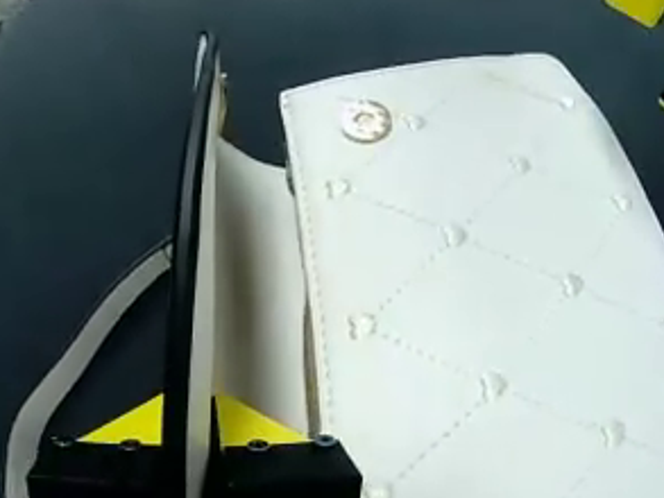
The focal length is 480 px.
Where along the depth axis is point 569,236, counting from the camera, in centimetres? A rough figure will do.
Depth: 20 cm.
Depth reading at point 370,32, in centimetres? A rough figure will do.
The camera is 31 cm from point 370,32.
What depth would a depth sensor at the camera report for point 513,415, in centimetres? A rough figure will do.
I'd say 17 cm.
the depth at point 361,315, in centimetres? A rough figure will do.
It's 17 cm away.
Depth of point 420,490 from the viewer, in centimetres? A rough figure will do.
15 cm.
What's the depth of point 474,370 in this frame, in centimetres? A rough figure will do.
Point 474,370 sits about 17 cm away.
What distance separates point 302,318 from the camera, in centimetres? A rough figure will do.
Estimated at 17 cm.
Could you tell me how far apart point 420,490 and point 370,32 really are, in centimetres? A rough figure will do.
Approximately 28 cm.
